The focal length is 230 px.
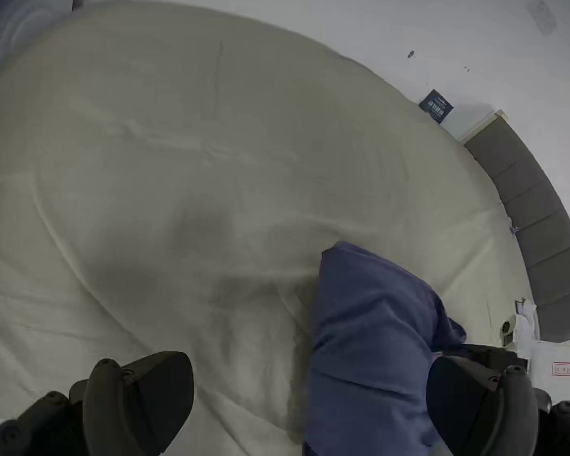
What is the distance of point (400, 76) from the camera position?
0.840 metres

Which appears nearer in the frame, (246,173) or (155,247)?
(155,247)

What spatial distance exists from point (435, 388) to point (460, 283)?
34.4 cm

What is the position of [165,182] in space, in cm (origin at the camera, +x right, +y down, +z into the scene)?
(-10.5, -4.1, 18.4)

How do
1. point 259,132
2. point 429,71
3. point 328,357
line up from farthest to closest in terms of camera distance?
point 429,71
point 259,132
point 328,357

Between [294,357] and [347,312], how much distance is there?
5.6 centimetres

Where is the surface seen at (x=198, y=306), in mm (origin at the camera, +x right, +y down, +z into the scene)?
(-63, 55, 150)

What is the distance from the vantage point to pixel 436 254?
306mm

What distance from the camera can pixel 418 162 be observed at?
44.4cm

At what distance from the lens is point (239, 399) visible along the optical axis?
0.423 ft

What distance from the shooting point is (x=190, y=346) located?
0.443 feet

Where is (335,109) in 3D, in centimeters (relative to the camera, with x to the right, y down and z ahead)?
(8.7, -22.5, 38.6)

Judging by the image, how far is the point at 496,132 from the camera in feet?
2.525

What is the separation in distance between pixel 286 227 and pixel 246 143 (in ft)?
0.357

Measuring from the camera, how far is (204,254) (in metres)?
0.170

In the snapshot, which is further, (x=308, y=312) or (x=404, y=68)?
(x=404, y=68)

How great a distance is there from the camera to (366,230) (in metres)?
0.258

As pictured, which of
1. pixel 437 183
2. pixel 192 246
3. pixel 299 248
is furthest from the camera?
pixel 437 183

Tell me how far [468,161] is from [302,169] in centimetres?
94.8

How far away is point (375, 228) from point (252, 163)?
0.164 metres

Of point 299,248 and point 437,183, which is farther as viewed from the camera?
point 437,183

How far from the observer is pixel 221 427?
11.5 centimetres

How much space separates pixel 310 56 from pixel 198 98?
17.61 inches
